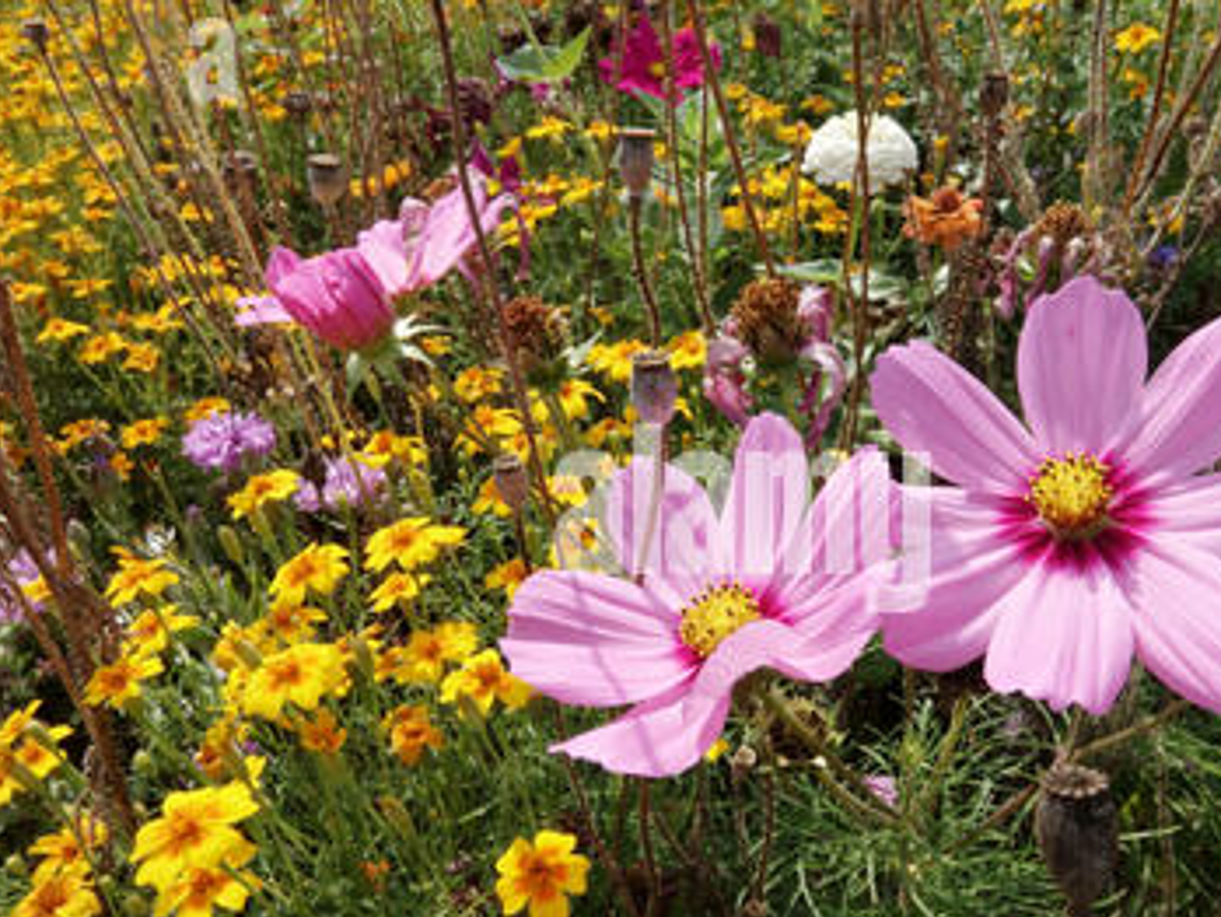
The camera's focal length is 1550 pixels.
Q1. how wide would u say the brown seed pod at x=1079, y=831 is
Measure in centimetres. No need to be exact.
A1. approximately 1 cm

Q2. How distant is the white flower at x=844, y=152 from the pink cosmos flower at x=1107, y=509, in centimetres? No need to be exact.
A2. approximately 35 cm

Q3. I'd like to know which is nearer the camera: the brown seed pod at x=1079, y=831 or the white flower at x=844, y=152.
A3. the brown seed pod

Q4. The length of the white flower at x=844, y=152 is what, in centimetres? No need to be exact.
A4. approximately 4 cm

